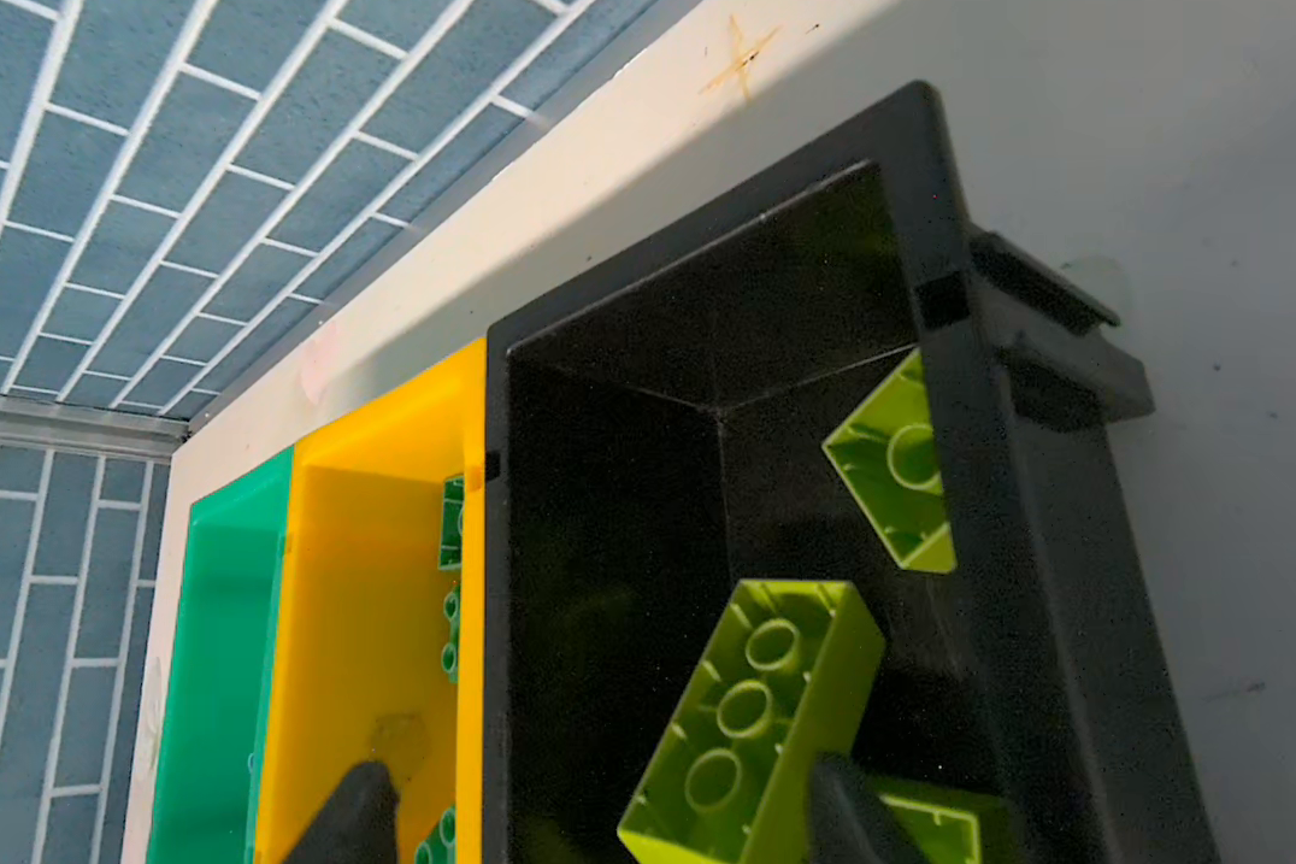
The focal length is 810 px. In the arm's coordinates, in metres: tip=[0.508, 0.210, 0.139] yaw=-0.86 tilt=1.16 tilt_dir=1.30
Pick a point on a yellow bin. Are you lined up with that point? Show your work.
Yellow bin: at (361, 694)
Where the gripper would land if it went straight down: (1049, 755)
Gap right in the picture ≈ -0.195 m
Gap up in the picture ≈ 0.012 m
Picture right, in the arm's axes = (cos(yaw), sin(yaw)) = (cos(-0.86), sin(-0.86)) = (0.652, -0.758)
Picture up, in the arm's axes = (-sin(yaw), cos(yaw)) = (0.758, 0.652)
Move = gap right × picture right + gap up × picture up = -0.195 × (0.652, -0.758) + 0.012 × (0.758, 0.652) = (-0.118, 0.156) m
Goal = tip + move = (0.508, 0.210) + (-0.118, 0.156) = (0.390, 0.366) m
Distance to move = √((-0.118)² + 0.156²) = 0.196 m
Lined up (within 0.02 m)? 0.196 ≥ 0.02, so no
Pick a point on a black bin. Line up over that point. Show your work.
Black bin: at (675, 377)
Where the gripper would land if it went straight down: (1049, 755)
Gap right in the picture ≈ -0.061 m
Gap up in the picture ≈ 0.084 m
Picture right, in the arm's axes = (cos(yaw), sin(yaw)) = (cos(-0.86), sin(-0.86)) = (0.652, -0.758)
Picture up, in the arm's axes = (-sin(yaw), cos(yaw)) = (0.758, 0.652)
Move = gap right × picture right + gap up × picture up = -0.061 × (0.652, -0.758) + 0.084 × (0.758, 0.652) = (0.024, 0.101) m
Goal = tip + move = (0.508, 0.210) + (0.024, 0.101) = (0.532, 0.311) m
Distance to move = √(0.024² + 0.101²) = 0.104 m
Already lined up (within 0.02 m)? 0.104 ≥ 0.02, so no
